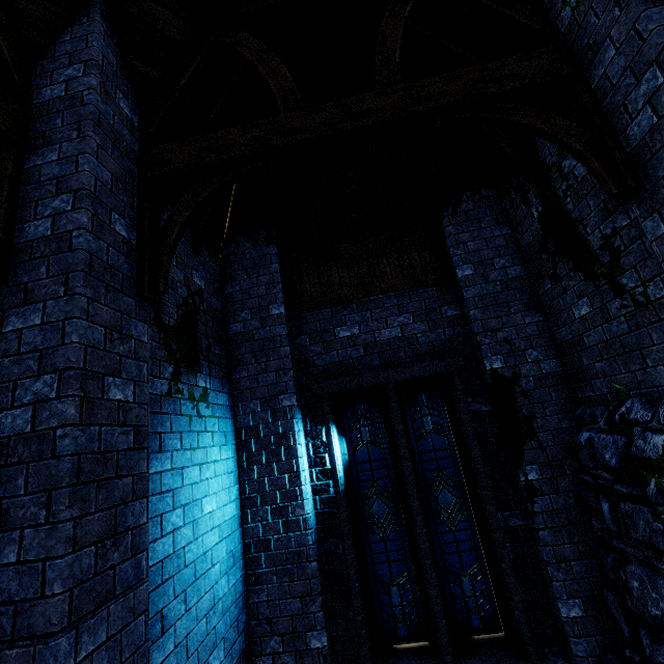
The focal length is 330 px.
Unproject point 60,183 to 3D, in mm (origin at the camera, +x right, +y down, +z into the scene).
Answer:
(-2233, -1225, 2732)

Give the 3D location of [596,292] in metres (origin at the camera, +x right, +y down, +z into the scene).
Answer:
(3.07, -0.46, 3.86)

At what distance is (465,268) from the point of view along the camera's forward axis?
5219 millimetres

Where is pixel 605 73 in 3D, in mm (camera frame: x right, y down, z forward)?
(2346, -2222, 2850)

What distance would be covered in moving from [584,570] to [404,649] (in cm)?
253

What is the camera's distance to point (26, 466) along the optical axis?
2092 millimetres

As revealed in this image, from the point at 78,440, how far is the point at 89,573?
0.81m

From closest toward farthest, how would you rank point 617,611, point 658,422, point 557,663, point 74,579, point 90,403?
point 74,579
point 90,403
point 658,422
point 617,611
point 557,663

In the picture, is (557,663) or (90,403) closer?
(90,403)

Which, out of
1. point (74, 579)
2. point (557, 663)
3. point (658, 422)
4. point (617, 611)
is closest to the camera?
point (74, 579)

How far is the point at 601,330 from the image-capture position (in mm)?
3900

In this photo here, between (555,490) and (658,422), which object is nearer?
(658,422)

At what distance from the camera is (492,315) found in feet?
16.3

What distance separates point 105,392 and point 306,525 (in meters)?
3.27

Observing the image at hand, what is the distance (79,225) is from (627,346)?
5316 millimetres

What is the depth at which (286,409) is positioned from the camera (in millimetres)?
4977

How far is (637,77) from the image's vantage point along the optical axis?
258 centimetres

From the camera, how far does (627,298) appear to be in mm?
3441

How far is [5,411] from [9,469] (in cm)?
39

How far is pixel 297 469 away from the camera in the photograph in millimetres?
4723

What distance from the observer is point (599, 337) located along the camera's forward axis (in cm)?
396

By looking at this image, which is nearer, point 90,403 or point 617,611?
point 90,403

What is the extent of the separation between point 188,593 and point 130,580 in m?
1.38
